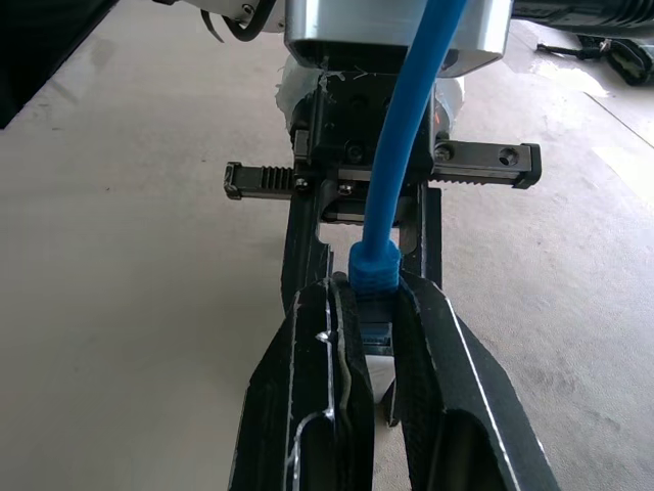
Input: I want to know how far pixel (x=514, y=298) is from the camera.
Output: About 0.154 meters from the camera.
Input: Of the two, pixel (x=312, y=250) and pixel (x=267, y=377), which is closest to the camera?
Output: Going with pixel (x=267, y=377).
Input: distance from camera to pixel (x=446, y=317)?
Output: Somewhere near 0.072 meters.
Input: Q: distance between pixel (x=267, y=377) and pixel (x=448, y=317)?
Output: Somewhere around 0.033 meters.
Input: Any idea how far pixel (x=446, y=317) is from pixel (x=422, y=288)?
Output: roughly 0.010 meters
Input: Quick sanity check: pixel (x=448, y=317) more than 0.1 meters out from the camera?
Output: No.
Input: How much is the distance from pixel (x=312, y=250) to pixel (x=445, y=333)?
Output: Close to 0.057 meters.
